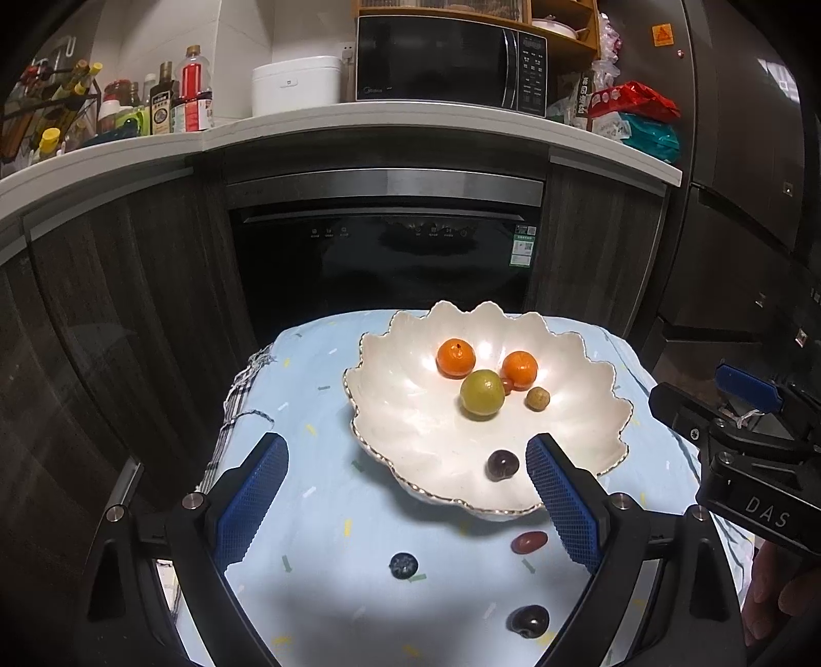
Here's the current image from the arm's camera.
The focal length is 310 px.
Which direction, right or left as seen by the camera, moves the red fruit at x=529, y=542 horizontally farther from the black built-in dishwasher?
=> right
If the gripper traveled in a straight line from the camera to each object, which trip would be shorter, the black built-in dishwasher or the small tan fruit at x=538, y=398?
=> the small tan fruit
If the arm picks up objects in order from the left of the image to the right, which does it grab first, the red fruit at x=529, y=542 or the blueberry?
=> the blueberry
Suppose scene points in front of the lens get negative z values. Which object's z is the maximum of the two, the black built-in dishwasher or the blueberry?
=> the blueberry
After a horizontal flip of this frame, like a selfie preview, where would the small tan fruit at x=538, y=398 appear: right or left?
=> left
